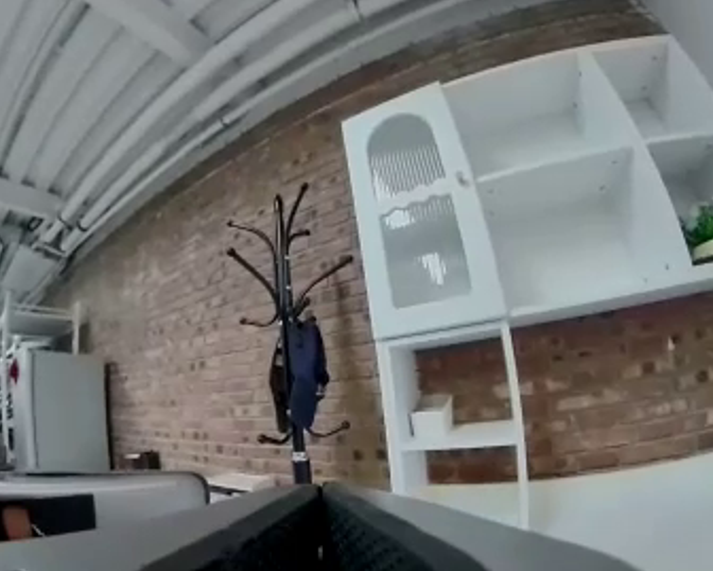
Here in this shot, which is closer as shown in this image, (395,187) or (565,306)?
(565,306)

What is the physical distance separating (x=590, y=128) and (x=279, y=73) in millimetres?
1301

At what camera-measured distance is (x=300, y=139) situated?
147.6cm

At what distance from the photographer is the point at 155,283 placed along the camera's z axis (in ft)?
5.809

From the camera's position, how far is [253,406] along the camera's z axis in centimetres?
126.3

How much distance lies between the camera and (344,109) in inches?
55.18

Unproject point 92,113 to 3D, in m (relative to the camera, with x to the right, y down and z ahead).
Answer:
(-1.665, -1.184, 1.598)

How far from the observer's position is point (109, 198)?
181.3 centimetres

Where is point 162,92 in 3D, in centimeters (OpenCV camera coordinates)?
(-114.9, -122.7, 165.0)

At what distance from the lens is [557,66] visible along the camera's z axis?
757 millimetres

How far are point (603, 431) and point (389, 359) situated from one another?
0.670 meters

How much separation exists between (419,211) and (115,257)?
7.933ft

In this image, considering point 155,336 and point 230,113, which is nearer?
point 230,113

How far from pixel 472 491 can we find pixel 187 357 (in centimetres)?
143.2

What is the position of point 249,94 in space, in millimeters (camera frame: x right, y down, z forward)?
(-512, -972, 1465)

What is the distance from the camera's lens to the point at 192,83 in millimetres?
1270

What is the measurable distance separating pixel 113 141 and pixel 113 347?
149.9cm

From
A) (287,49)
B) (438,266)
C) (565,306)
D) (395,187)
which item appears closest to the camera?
(565,306)

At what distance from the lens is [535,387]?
0.859 metres

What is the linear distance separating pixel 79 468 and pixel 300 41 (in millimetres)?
2674

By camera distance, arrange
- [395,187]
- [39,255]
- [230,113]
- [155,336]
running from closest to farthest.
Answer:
[395,187], [230,113], [155,336], [39,255]

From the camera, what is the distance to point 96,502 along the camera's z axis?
3.58 inches

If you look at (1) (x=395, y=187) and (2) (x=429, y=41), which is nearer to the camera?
(1) (x=395, y=187)
